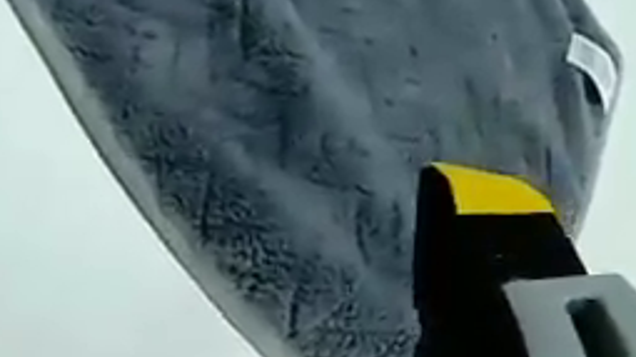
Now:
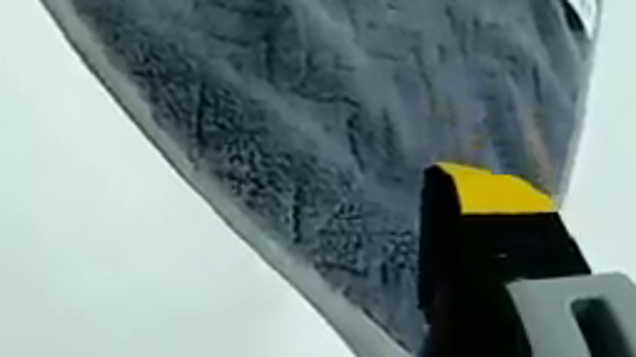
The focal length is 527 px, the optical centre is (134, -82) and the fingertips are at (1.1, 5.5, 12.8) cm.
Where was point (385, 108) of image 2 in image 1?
[396, 197]
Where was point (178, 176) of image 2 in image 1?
[177, 264]
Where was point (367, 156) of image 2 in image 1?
[373, 248]
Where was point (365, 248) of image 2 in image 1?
[358, 346]
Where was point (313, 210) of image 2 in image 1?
[311, 309]
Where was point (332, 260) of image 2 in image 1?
[325, 356]
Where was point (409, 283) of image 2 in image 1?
out of view
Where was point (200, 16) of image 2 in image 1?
[215, 91]
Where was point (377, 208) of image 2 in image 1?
[376, 307]
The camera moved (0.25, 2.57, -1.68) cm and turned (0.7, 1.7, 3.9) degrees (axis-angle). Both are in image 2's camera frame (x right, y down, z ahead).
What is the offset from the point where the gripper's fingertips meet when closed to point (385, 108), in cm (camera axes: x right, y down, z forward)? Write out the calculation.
Match in image 1: (396, 197)
Lens distortion: too large to triangulate
Depth ≈ 18.0 cm
Right of the camera ≈ 9.8 cm
Down from the camera ≈ 7.4 cm
Offset = (right, down, depth) − fingertips = (9.8, 7.4, 18.0) − (1.1, 5.5, 12.8) = (8.7, 1.9, 5.2) cm
Between the fingers? no
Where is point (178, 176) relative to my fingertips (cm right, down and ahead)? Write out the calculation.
Match in image 1: (177, 264)
Lens distortion: too large to triangulate
Depth ≈ 15.9 cm
Right of the camera ≈ 1.5 cm
Down from the camera ≈ 8.5 cm
Offset = (right, down, depth) − fingertips = (1.5, 8.5, 15.9) − (1.1, 5.5, 12.8) = (0.4, 3.0, 3.1) cm
Between the fingers? no
